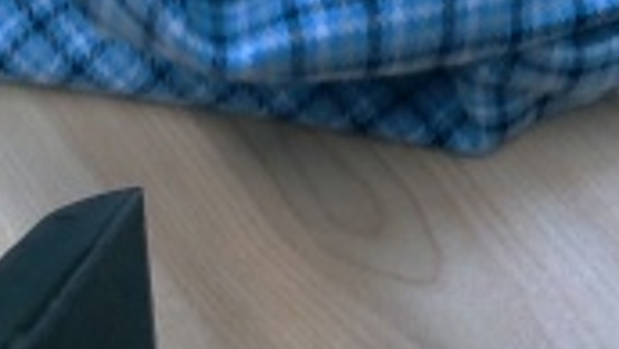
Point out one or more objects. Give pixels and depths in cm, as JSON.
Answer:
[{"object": "shirt", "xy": [462, 16], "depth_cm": 12.0}]

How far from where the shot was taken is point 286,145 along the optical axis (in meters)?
0.15

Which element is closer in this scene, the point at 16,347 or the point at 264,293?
the point at 16,347

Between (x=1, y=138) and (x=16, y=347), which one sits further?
(x=1, y=138)

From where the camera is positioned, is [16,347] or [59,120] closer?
[16,347]

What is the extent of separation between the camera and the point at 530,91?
14.0cm

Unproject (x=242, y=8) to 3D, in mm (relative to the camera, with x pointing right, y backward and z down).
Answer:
(-10, -122, -26)

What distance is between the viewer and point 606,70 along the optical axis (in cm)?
13.0

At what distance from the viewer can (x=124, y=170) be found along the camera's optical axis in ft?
0.49

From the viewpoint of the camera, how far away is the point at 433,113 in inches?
5.91

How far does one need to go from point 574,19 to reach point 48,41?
9.6 centimetres

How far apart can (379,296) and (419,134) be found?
0.03m

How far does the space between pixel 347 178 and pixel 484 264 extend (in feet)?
0.10

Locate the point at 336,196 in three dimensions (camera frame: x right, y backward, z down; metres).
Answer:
(0.005, -0.147, 0.004)

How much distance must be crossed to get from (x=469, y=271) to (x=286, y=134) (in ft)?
0.14

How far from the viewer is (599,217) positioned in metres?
0.14

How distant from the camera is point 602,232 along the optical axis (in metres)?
0.14

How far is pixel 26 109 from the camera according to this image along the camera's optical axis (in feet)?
0.51
